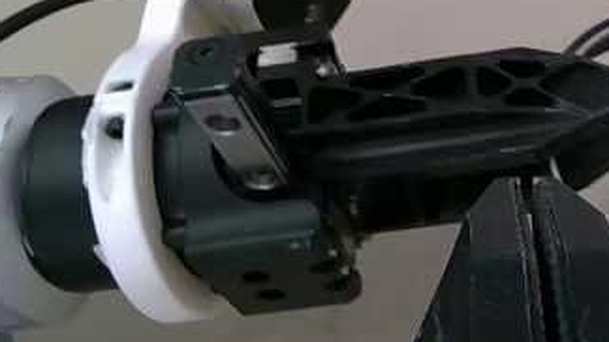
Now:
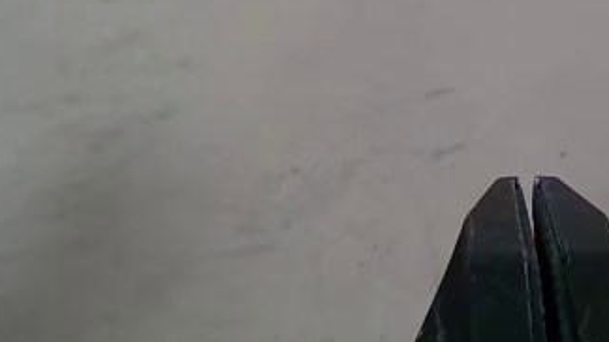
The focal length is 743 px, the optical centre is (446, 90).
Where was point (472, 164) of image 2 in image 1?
hidden
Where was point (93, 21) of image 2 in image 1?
hidden
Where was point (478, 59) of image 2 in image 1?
hidden
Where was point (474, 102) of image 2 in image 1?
hidden
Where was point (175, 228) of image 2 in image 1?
hidden
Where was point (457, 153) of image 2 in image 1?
hidden
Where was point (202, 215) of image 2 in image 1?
hidden
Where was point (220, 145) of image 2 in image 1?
hidden
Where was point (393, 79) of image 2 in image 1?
hidden
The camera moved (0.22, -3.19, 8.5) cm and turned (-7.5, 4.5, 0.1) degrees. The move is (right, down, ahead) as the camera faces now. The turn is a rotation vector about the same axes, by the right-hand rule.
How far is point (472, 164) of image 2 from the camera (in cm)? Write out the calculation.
In image 1: hidden, so can't triangulate
Depth by eye ~ 19.0 cm
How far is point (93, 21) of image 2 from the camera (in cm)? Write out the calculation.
In image 1: hidden, so can't triangulate
Depth by eye ~ 25.0 cm
